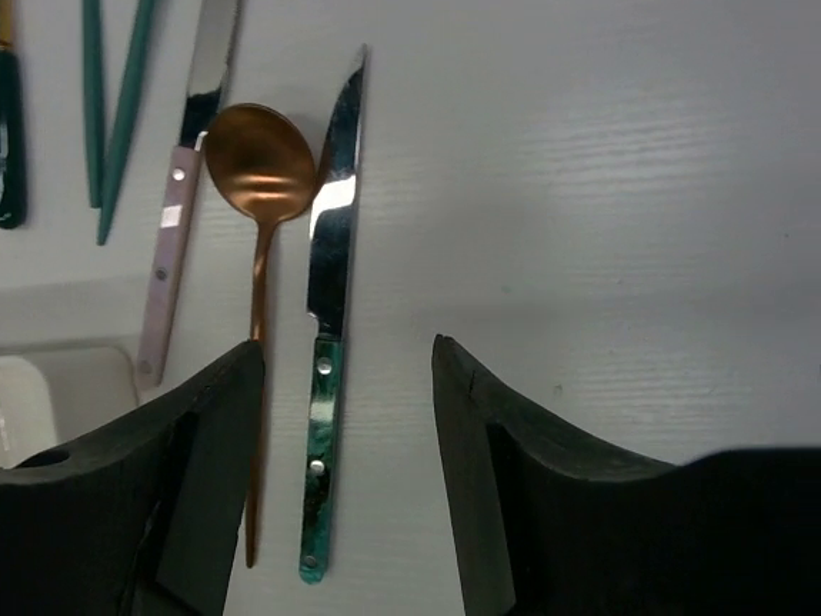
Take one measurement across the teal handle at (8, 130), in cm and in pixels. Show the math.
True size: about 8.5 cm
Endpoints: (8, 49), (8, 229)
Apparent size = 229 - 49 = 180 px
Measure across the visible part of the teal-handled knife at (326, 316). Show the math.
True size: about 21.9 cm
Endpoints: (308, 582), (342, 86)
Apparent size = sqrt((342 - 308)^2 + (582 - 86)^2) = 497 px
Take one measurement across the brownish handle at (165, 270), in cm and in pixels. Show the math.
True size: about 11.4 cm
Endpoints: (145, 387), (188, 149)
Apparent size = sqrt((188 - 145)^2 + (387 - 149)^2) = 242 px
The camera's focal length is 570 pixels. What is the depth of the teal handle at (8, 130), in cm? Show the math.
Depth = focal length * true size / apparent size = 570 * 8.5 / 180 = 26.9 cm
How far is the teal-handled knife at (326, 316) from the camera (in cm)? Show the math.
Depth = focal length * true size / apparent size = 570 * 21.9 / 497 = 25.1 cm
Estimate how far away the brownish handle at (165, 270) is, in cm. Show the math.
Depth = focal length * true size / apparent size = 570 * 11.4 / 242 = 26.9 cm
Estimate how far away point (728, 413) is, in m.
0.21
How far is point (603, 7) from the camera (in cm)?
20.2
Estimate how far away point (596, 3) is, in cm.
20.2
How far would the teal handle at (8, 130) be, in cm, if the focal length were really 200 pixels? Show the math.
Depth = focal length * true size / apparent size = 200 * 8.5 / 180 = 9.4 cm
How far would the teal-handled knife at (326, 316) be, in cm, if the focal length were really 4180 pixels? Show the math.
Depth = focal length * true size / apparent size = 4180 * 21.9 / 497 = 184.2 cm
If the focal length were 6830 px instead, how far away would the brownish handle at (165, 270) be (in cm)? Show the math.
Depth = focal length * true size / apparent size = 6830 * 11.4 / 242 = 321.7 cm
